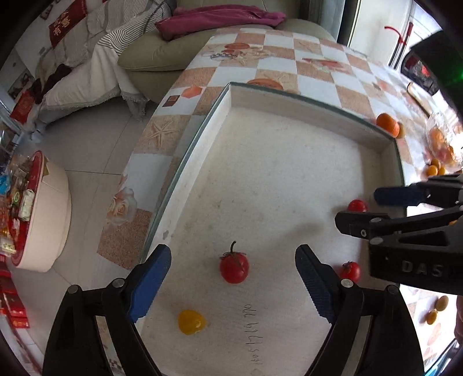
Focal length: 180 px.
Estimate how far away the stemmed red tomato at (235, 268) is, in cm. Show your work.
Actual span ≈ 2.4 cm
Opposite edges: (224, 253), (244, 280)
Span in the image = √((244 − 224)² + (280 − 253)²) = 34 px
Distance from the camera = focal length × actual span / span in the image = 180 × 2.4 / 34 = 12.7 cm
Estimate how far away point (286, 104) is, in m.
0.173
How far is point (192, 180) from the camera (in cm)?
16.0
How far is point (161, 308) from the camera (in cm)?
12.7
